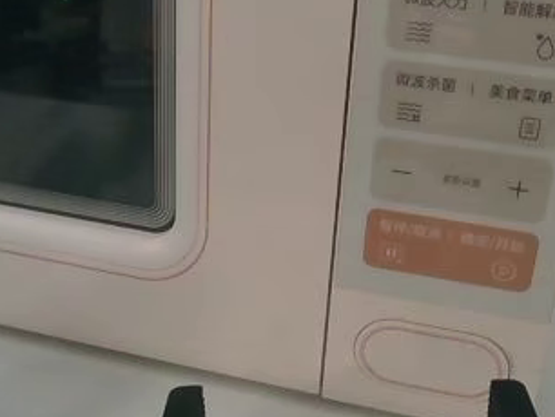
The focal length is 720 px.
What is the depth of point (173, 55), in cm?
25.1
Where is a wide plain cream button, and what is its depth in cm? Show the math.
Position in the image: (430, 358)
Endpoints: (354, 344), (507, 375)
Size in the image = √((507 − 354)² + (375 − 344)²) = 156 px
Physical size ≈ 5.6 cm
Depth = focal length × physical size ÷ size in the image = 720 × 5.6 ÷ 156 = 25.8 cm
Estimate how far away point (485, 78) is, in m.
0.22
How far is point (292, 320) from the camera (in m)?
0.27
